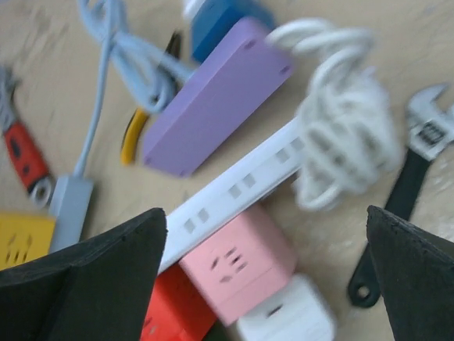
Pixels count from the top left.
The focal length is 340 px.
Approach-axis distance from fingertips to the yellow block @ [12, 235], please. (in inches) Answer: 3.0 in
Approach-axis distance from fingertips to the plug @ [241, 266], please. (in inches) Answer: 1.0 in
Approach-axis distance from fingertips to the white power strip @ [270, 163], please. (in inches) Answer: 3.0 in
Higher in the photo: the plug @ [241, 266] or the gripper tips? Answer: The gripper tips
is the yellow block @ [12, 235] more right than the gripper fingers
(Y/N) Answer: N
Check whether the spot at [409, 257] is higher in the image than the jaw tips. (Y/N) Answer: N
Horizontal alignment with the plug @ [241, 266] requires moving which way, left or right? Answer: Left
